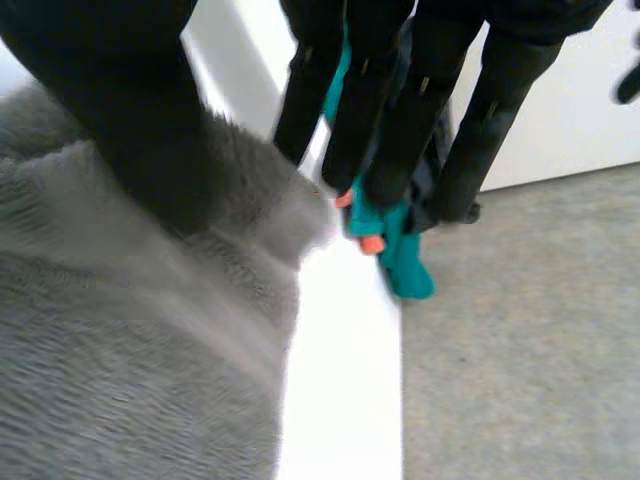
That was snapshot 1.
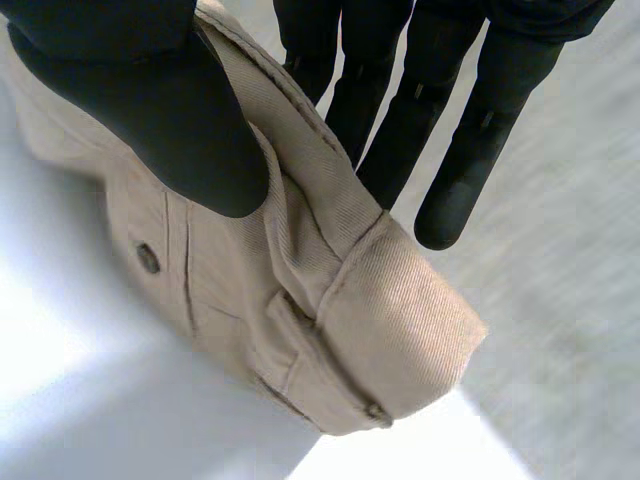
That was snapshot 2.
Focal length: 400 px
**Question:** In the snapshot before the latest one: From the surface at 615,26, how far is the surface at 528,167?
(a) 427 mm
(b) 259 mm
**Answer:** b

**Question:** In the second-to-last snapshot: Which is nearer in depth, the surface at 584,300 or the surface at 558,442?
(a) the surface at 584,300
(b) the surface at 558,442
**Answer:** b

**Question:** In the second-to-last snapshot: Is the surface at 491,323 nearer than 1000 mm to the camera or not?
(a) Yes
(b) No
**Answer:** a

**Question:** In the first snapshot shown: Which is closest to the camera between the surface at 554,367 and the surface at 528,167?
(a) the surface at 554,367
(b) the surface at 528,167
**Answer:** a

